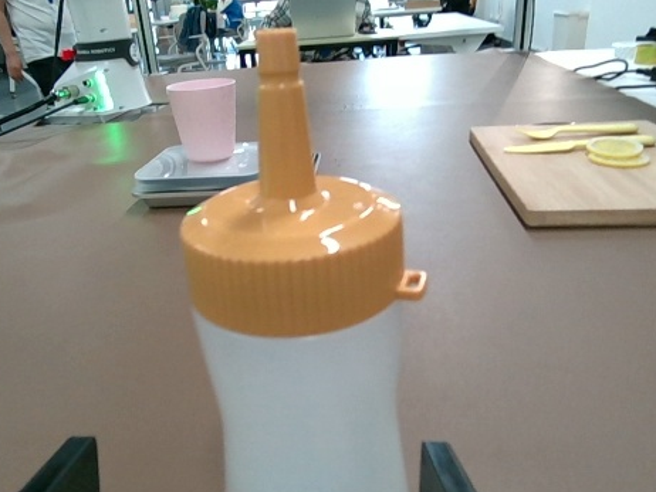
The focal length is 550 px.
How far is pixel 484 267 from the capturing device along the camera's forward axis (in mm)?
436

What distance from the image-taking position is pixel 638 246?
0.46m

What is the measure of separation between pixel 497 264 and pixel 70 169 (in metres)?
0.62

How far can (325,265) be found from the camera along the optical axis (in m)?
0.11

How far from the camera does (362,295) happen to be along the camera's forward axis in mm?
116

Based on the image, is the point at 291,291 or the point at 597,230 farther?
the point at 597,230

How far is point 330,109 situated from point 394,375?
0.97m

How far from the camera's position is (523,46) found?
1.85m

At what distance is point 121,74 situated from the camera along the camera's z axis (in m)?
1.11

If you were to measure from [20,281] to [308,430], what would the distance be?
0.42 m

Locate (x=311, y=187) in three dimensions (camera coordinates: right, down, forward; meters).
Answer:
(-0.004, -0.013, 0.125)

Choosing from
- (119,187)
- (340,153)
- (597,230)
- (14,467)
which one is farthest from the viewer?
(340,153)

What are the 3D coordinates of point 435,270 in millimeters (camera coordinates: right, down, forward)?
(84, 19, 438)

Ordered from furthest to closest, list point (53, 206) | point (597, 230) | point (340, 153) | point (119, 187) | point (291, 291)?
point (340, 153) → point (119, 187) → point (53, 206) → point (597, 230) → point (291, 291)

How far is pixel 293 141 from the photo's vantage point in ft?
0.39

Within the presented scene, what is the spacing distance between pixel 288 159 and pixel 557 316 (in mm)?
301

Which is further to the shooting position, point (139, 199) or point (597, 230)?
point (139, 199)

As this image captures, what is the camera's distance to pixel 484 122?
881 millimetres

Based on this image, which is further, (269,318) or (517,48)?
(517,48)

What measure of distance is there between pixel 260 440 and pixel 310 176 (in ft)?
0.21

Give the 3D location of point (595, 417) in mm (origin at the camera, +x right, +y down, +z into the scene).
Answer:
(135, 87, 281)

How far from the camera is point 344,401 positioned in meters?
0.12

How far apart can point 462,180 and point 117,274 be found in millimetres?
386
